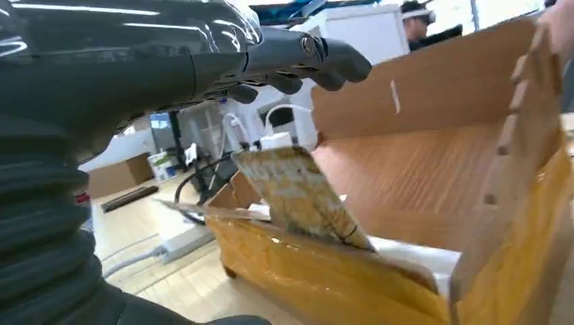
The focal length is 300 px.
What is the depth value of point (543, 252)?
The depth is 12.7 centimetres.
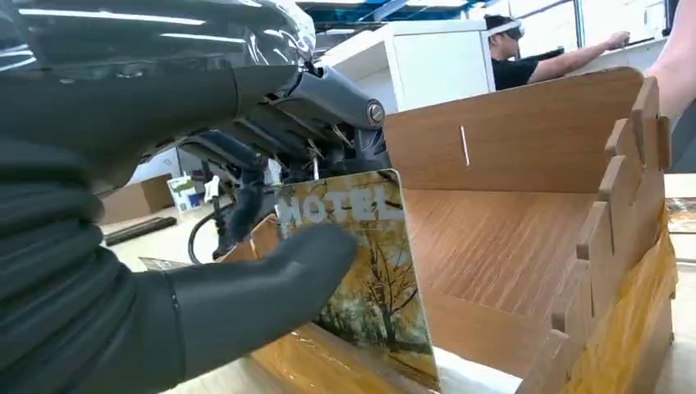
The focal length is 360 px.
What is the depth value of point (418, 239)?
The depth is 21.7 centimetres.
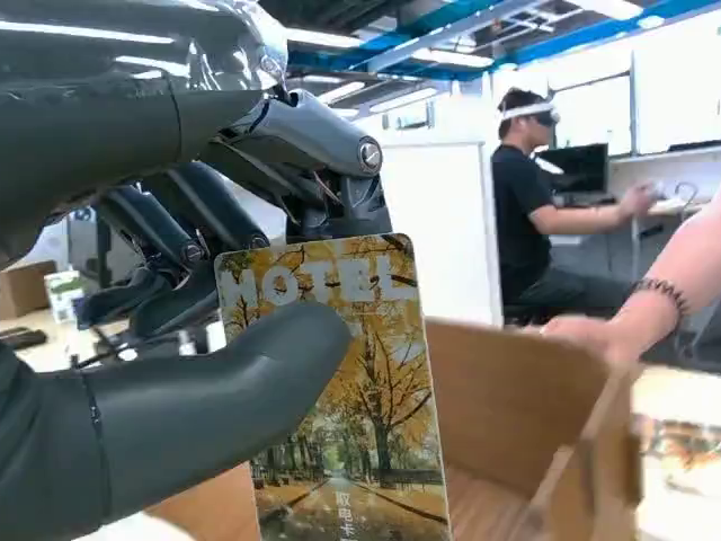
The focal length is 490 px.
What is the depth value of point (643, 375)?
The depth is 48.3 centimetres.
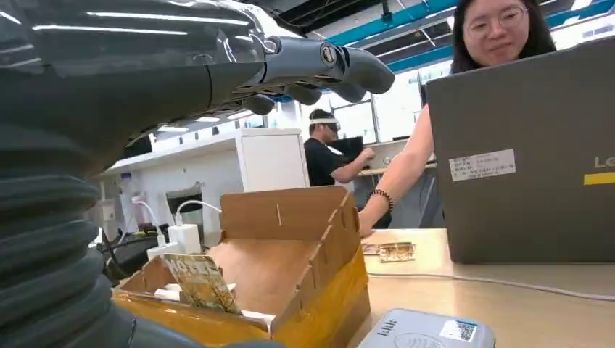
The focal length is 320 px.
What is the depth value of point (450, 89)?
The depth is 34.5 centimetres.
